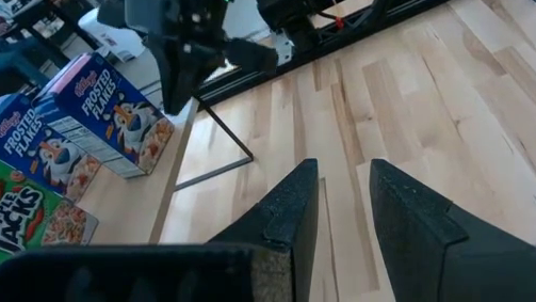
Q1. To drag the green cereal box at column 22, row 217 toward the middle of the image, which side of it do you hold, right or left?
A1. right

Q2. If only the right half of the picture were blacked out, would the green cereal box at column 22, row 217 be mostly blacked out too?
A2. no

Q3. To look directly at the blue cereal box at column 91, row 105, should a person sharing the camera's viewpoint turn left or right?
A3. left

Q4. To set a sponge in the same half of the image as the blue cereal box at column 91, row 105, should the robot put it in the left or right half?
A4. left

